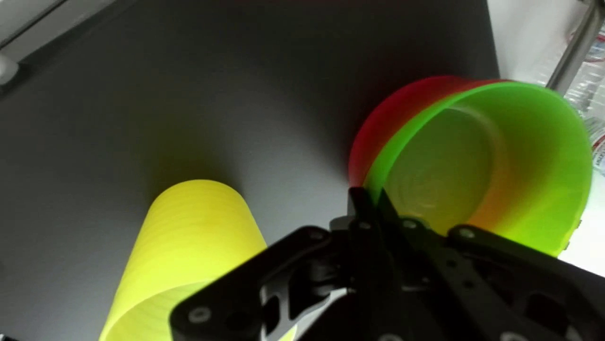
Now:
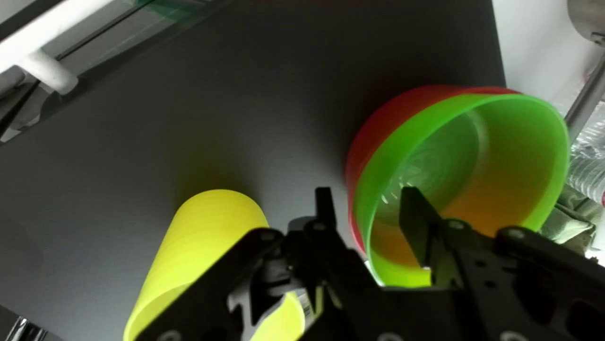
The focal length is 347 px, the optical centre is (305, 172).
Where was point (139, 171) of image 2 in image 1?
[105, 166]
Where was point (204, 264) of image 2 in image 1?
[186, 268]
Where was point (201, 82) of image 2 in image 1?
[165, 59]
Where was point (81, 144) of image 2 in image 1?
[32, 139]
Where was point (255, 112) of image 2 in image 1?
[230, 91]
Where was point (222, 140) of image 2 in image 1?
[196, 124]
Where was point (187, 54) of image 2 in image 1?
[145, 27]
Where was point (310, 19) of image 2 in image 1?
out of view
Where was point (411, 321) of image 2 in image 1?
on the gripper
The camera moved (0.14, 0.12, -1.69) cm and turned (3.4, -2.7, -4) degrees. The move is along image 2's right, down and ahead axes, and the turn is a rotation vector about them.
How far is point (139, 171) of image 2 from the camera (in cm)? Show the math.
In image 1: (105, 166)
Lens distortion: small
Without the rotation = (105, 166) rotated by (-3.4, 2.7, 4) degrees = (126, 173)
Disparity in x = 126 - 139 = -13 px
Pixels from centre = 126 - 305 = -179 px
Depth = (focal length * move right - pixels from centre * move ahead) / disparity = (347 * 0.14 - (-179) * (-1.69)) / (-13) = (48.58 - 302.51) / (-13) = -253.93 / (-13) = 19.5 cm
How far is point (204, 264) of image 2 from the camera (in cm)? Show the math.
In image 1: (186, 268)
Lens distortion: small
Without the rotation = (186, 268) rotated by (-3.4, 2.7, 4) degrees = (195, 281)
Disparity in y = 281 - 264 = 17 px
Pixels from centre = 281 - 172 = 109 px
Depth = (focal length * move down - pixels from centre * move ahead) / disparity = (347 * 0.12 - 109 * (-1.69)) / 17 = (41.64 - (-184.21)) / 17 = 225.85 / 17 = 13.3 cm
